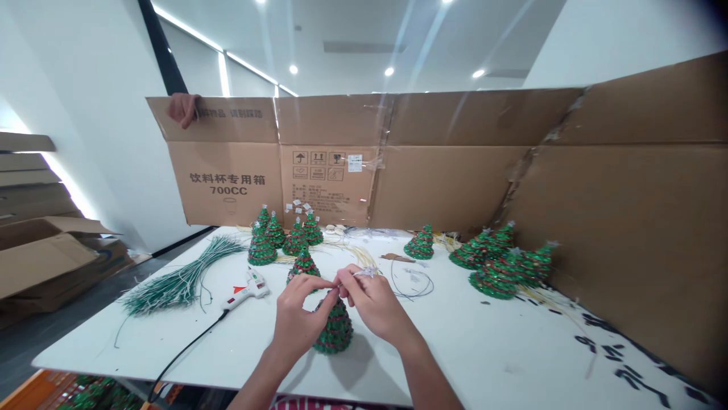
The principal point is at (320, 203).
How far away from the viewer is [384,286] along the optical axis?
0.27m

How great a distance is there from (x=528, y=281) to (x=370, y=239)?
49.3 centimetres

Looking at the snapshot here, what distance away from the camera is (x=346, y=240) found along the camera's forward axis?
2.504ft

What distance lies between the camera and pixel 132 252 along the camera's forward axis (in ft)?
5.29

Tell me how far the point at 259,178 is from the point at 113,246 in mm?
1595

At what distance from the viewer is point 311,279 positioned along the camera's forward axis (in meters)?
0.30

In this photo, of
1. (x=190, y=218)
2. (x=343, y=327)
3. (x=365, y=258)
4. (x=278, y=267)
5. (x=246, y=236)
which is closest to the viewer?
(x=343, y=327)

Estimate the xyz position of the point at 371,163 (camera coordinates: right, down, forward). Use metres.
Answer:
(0.188, -0.195, 0.659)

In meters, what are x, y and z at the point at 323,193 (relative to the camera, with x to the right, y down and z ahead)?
(0.010, -0.055, 0.745)

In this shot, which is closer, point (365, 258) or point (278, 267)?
point (278, 267)

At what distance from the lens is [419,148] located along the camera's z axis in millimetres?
612

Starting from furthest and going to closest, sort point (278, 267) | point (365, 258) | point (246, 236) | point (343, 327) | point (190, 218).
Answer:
point (190, 218)
point (246, 236)
point (365, 258)
point (278, 267)
point (343, 327)

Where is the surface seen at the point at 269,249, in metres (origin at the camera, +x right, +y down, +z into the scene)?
(-0.176, 0.210, 0.608)

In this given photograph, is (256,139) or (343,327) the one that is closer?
(343,327)

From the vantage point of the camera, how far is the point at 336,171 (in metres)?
0.69

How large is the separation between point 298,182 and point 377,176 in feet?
1.04

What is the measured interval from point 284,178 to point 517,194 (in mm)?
880

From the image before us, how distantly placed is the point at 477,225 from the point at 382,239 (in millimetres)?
390

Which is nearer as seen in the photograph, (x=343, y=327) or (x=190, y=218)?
(x=343, y=327)

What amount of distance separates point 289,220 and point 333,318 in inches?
22.07

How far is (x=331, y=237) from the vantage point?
2.570 ft

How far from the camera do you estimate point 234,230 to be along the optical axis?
79.7 cm

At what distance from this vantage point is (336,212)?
76.6 cm
